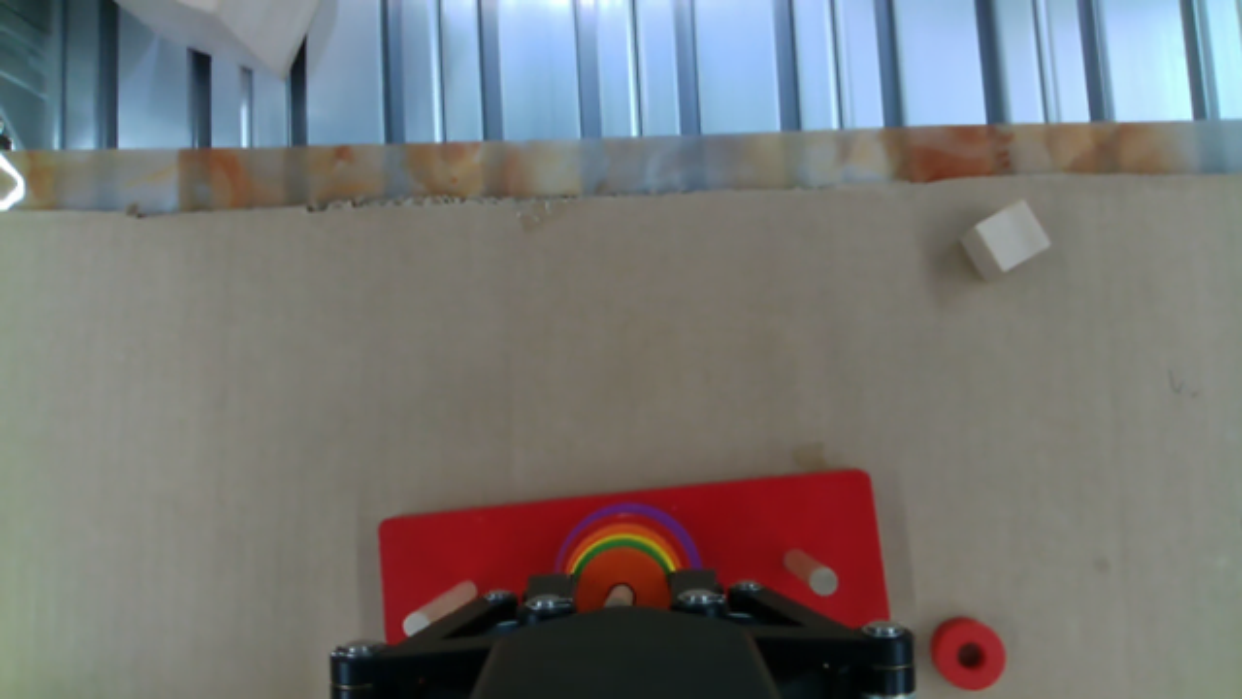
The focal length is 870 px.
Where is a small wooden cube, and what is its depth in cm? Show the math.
Position in the image: (1006, 239)
Opposite edges: (991, 218), (1018, 263)
Span in pixels = sqrt((1018 - 991)^2 + (263 - 218)^2) = 52 px
True span: about 1.9 cm
Distance from the camera = focal length * true span / span in pixels = 870 * 1.9 / 52 = 31.8 cm
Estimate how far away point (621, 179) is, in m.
0.350
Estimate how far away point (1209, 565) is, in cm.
32.0
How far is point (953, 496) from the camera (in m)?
0.327
